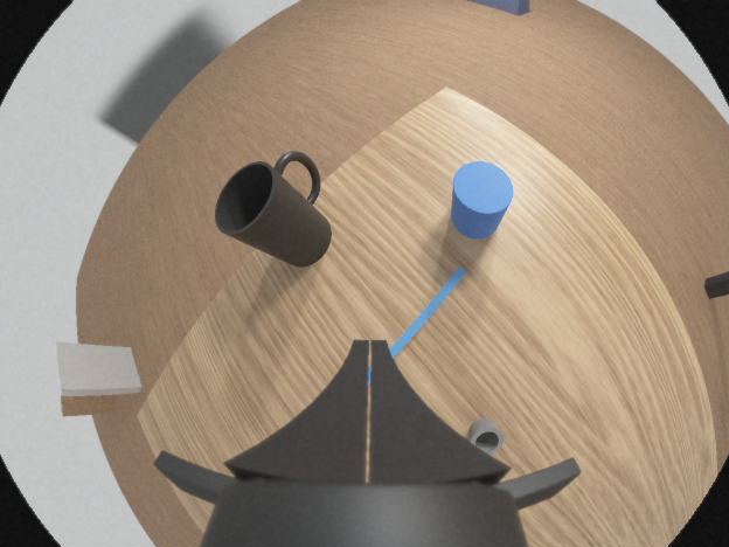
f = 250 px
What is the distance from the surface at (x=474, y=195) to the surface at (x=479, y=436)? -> 8.6in
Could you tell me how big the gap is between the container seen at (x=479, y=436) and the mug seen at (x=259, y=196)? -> 9.3in
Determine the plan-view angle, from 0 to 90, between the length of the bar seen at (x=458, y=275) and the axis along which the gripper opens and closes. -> 49°
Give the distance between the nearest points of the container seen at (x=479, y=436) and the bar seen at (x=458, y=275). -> 4.1in
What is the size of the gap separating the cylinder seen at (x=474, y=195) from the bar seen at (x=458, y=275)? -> 1.3in
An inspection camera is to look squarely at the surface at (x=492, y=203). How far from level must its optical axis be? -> 90°
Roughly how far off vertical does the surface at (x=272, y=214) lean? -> 0°
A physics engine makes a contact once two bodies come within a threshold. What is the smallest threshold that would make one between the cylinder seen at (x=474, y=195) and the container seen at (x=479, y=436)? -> 7.0in
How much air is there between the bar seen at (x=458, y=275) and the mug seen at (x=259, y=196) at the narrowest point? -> 4.8in
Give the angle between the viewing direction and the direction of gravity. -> 21°
